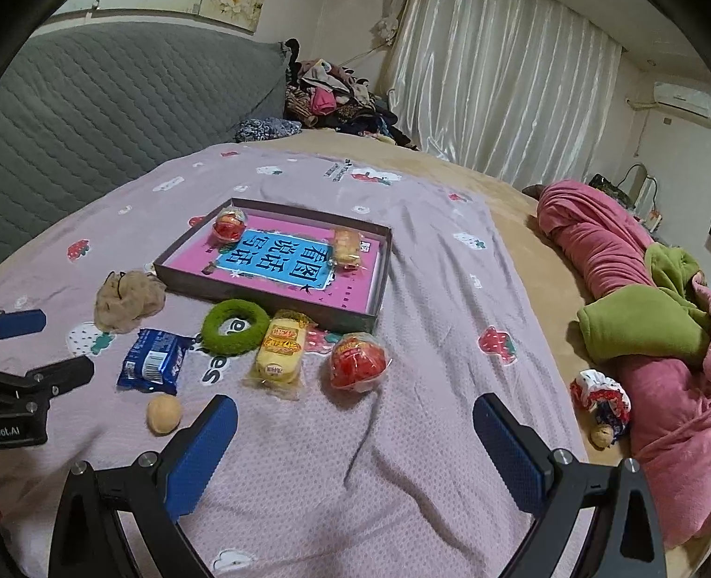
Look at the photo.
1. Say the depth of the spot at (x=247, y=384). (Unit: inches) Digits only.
9.2
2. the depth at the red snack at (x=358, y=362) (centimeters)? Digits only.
22.6
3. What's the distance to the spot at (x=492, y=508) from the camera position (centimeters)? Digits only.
16.6
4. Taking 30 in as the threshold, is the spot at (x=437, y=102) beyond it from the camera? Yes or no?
Yes
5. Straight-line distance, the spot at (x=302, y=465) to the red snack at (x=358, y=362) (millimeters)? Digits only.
95
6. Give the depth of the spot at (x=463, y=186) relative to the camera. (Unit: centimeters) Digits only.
100.6
